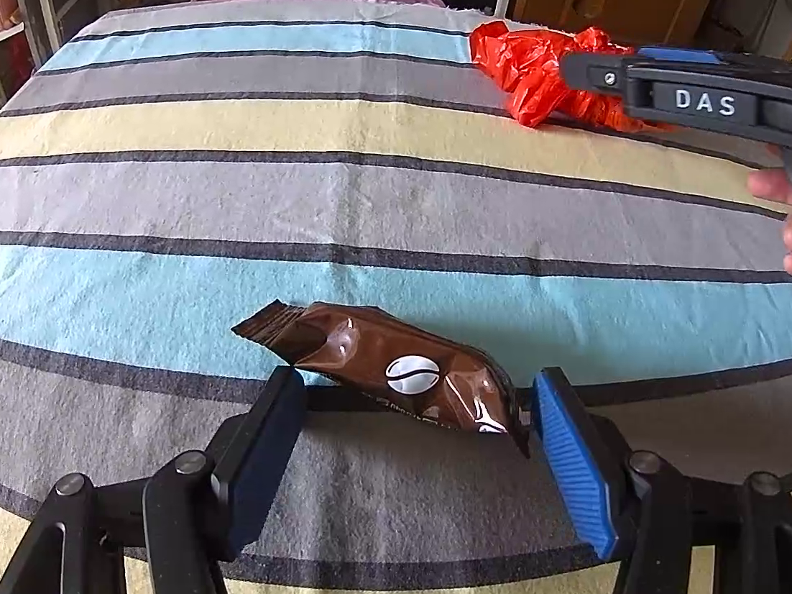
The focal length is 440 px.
* **depth of the brown coffee-snack wrapper:** 4 inches
* **which farther the bag vs the striped tablecloth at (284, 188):** The bag
